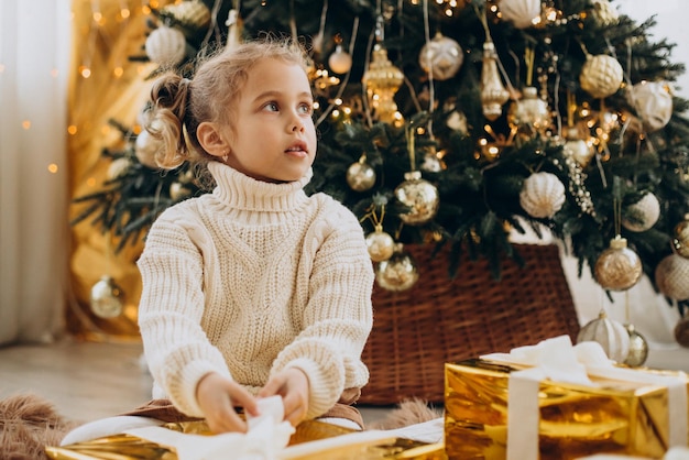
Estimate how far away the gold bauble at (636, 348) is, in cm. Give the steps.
Endpoints: (633, 325), (632, 367)
Actual size ≈ 8.5 cm
Size in the image = √((633 − 632)² + (367 − 325)²) = 42 px
Focal length ≈ 820 px
Distance from the camera = focal length × actual size ÷ size in the image = 820 × 8.5 ÷ 42 = 166.0 cm
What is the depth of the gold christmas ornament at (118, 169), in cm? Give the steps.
Endpoints: (106, 176), (130, 161)
Actual size ≈ 6.6 cm
Size in the image = √((130 − 106)² + (176 − 161)²) = 28 px
Distance from the camera = focal length × actual size ÷ size in the image = 820 × 6.6 ÷ 28 = 193.3 cm
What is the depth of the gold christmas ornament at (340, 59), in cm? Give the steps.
Endpoints: (339, 44), (339, 74)
Actual size ≈ 6.1 cm
Size in the image = 74 − 44 = 30 px
Distance from the camera = focal length × actual size ÷ size in the image = 820 × 6.1 ÷ 30 = 166.7 cm
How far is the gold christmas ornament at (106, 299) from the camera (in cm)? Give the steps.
Endpoints: (106, 275), (106, 319)
Actual size ≈ 11.1 cm
Size in the image = 319 − 275 = 44 px
Distance from the camera = focal length × actual size ÷ size in the image = 820 × 11.1 ÷ 44 = 206.9 cm
